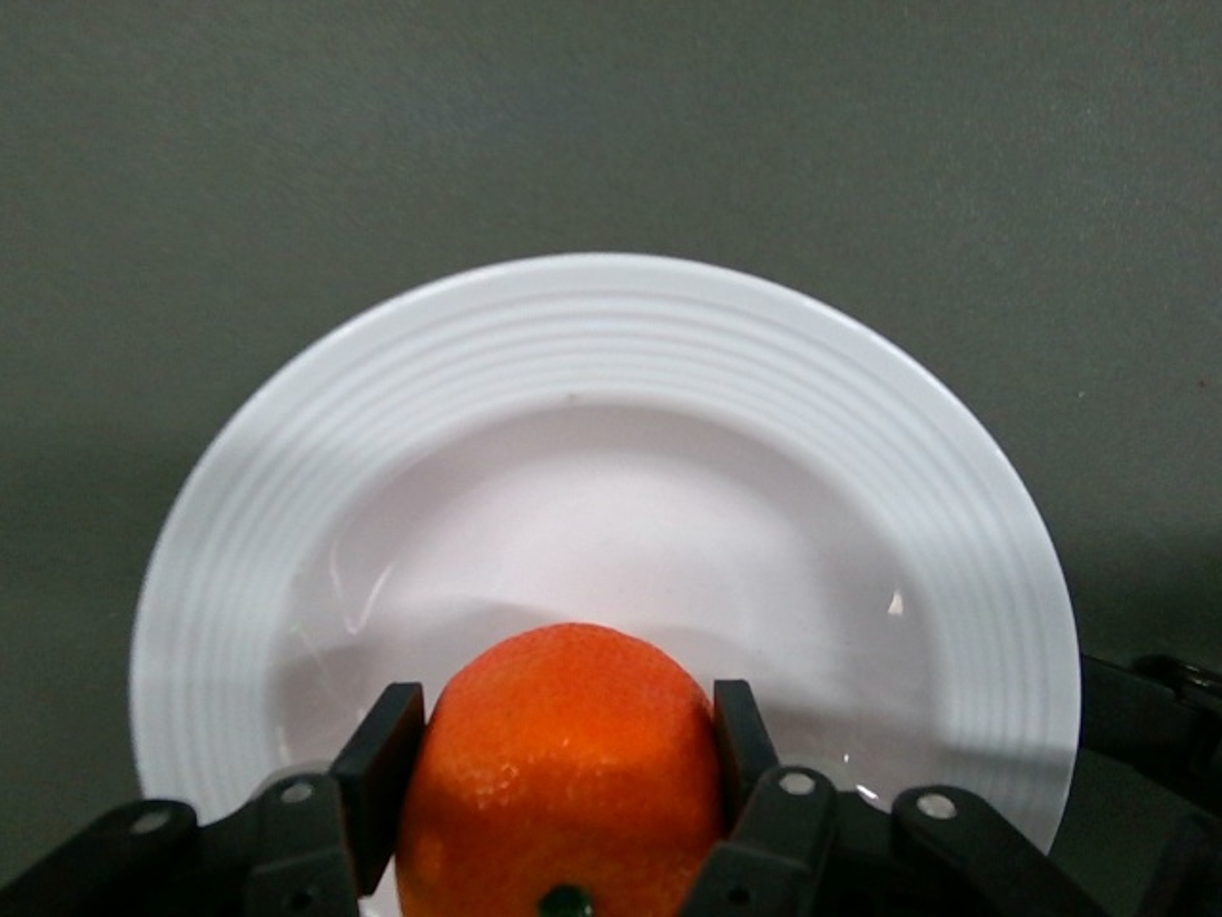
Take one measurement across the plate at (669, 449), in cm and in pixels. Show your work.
True size ≈ 19.6 cm
Edge pixels: (164, 527), (1055, 560)
Size in the image = √((1055 − 164)² + (560 − 527)²) = 892 px
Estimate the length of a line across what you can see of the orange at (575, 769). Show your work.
True size ≈ 5.2 cm
Edge pixels: (417, 769), (716, 769)
Size in the image = 716 − 417 = 299 px
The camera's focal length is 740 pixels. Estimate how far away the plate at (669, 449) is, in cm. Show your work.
Depth = focal length × true size / size in the image = 740 × 19.6 / 892 = 16.3 cm
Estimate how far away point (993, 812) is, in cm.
10.4
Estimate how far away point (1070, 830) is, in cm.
20.8
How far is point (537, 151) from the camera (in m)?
0.179
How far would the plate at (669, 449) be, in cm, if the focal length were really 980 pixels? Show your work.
Depth = focal length × true size / size in the image = 980 × 19.6 / 892 = 21.5 cm
